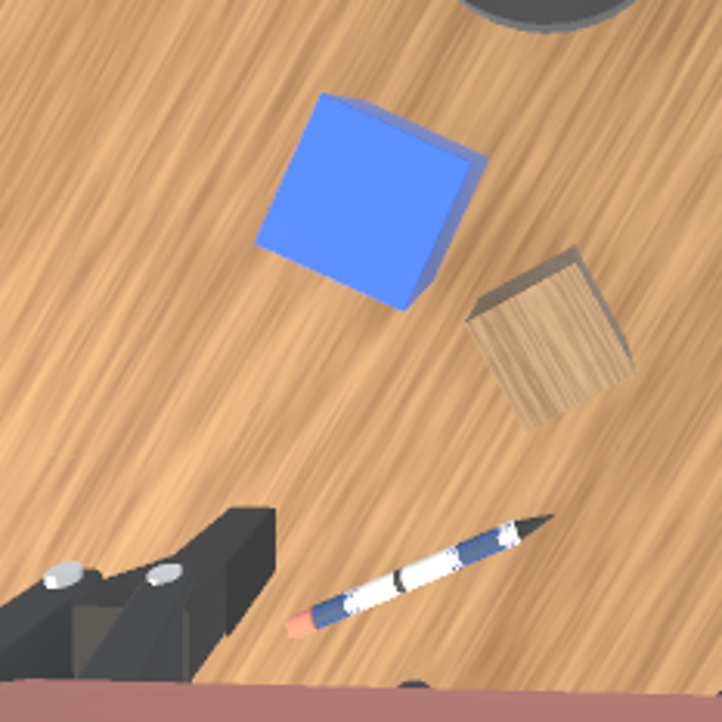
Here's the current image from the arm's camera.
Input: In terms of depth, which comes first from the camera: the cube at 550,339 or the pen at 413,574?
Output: the cube
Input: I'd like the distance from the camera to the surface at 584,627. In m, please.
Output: 0.324m
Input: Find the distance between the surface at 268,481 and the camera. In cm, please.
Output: 34.1cm
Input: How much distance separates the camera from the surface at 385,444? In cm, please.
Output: 32.5cm
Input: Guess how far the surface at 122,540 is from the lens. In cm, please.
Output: 36.2cm
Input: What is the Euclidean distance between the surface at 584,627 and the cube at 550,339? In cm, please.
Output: 13.2cm
